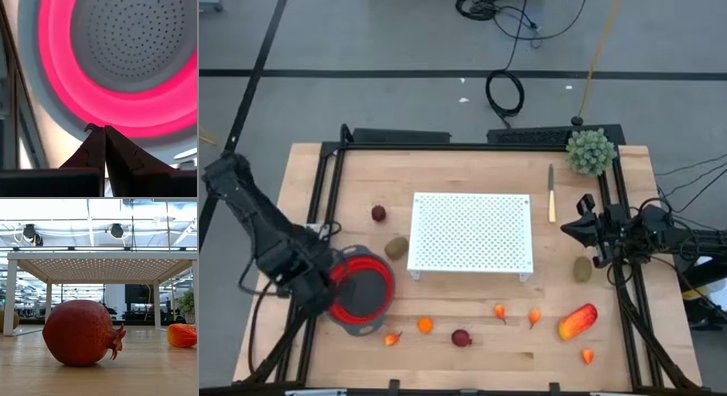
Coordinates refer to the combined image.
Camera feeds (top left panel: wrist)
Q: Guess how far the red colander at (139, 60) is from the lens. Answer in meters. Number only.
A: 0.216
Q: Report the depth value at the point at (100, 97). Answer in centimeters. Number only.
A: 21.2
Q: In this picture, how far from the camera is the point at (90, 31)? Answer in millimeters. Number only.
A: 191
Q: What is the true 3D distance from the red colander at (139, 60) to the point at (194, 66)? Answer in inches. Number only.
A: 2.7
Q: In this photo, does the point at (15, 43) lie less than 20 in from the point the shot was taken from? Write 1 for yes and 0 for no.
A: 1
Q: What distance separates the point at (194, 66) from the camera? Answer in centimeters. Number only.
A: 22.6
